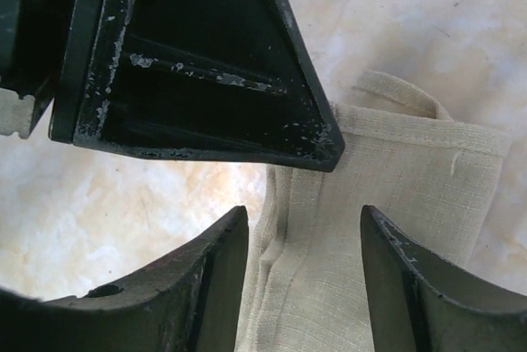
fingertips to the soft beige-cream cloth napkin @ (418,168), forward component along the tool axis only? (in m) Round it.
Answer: Estimated 0.02m.
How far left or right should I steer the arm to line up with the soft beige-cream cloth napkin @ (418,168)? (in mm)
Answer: Roughly 46mm to the right.
